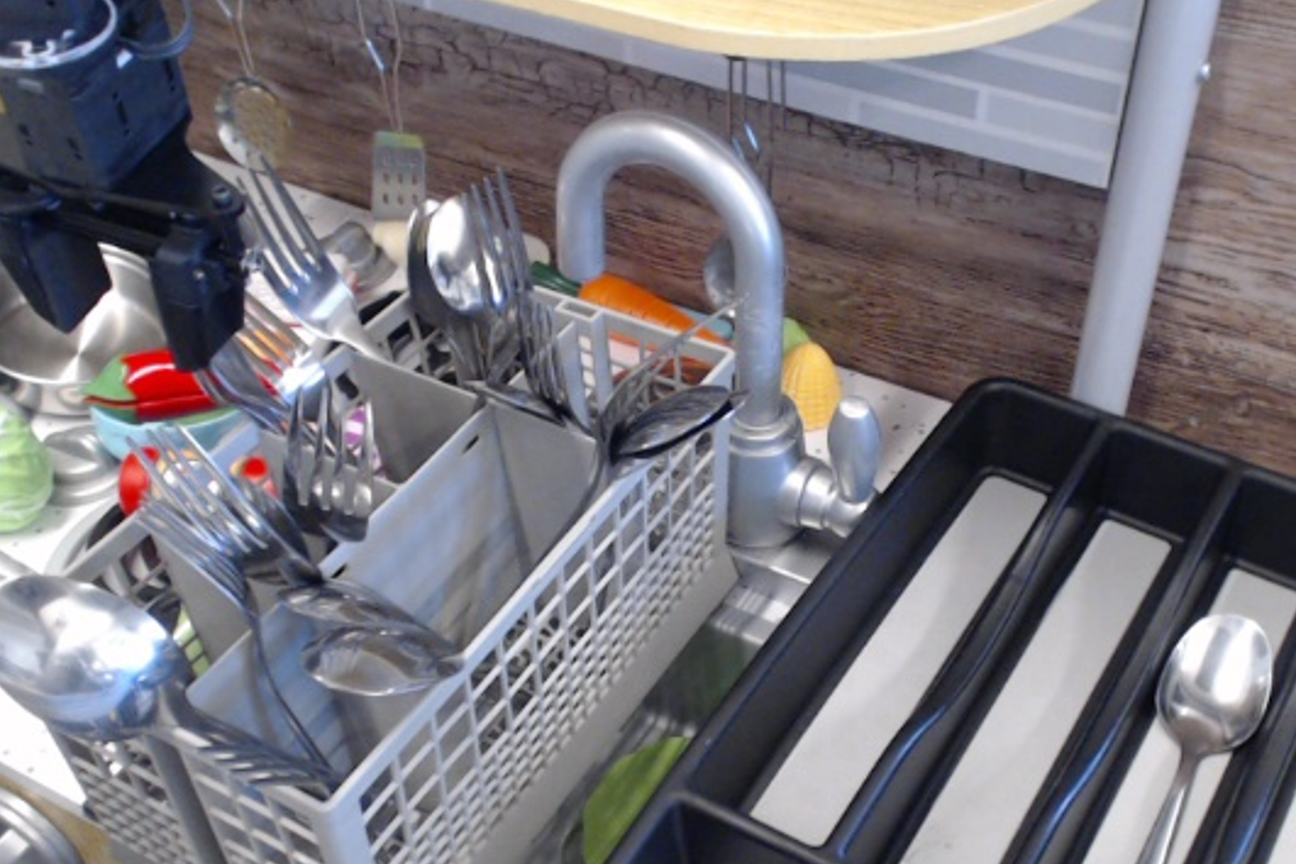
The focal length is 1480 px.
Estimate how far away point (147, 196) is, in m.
0.433
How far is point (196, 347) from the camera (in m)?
0.468
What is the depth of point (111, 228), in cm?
45.3
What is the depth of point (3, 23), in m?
0.394
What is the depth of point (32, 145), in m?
0.428
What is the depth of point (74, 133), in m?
0.418
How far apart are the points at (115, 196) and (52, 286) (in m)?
0.064
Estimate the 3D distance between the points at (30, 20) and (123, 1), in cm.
3.2
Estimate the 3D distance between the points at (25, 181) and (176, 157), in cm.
5.4
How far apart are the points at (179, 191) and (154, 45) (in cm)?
4.3
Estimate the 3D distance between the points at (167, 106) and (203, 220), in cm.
3.7
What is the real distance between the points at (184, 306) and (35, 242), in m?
0.058
